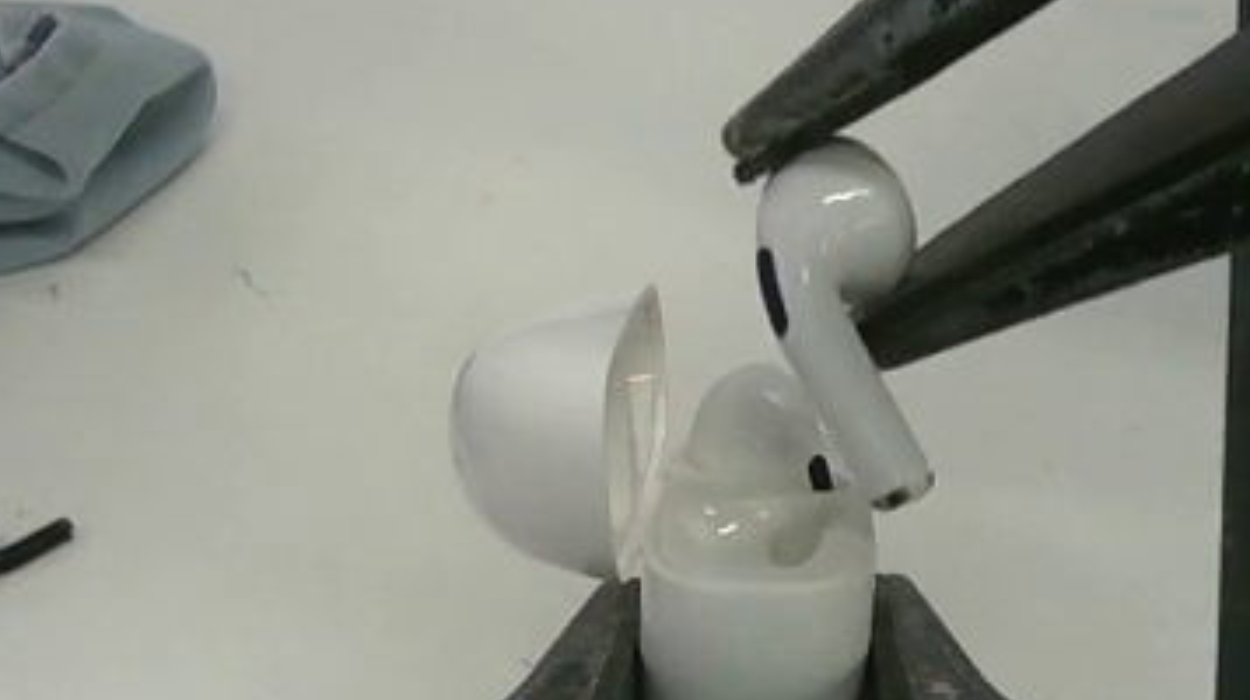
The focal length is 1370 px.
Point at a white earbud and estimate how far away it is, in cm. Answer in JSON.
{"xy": [838, 236], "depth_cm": 11.3}
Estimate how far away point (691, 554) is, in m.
0.115
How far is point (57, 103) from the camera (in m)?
0.378
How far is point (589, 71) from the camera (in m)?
0.526
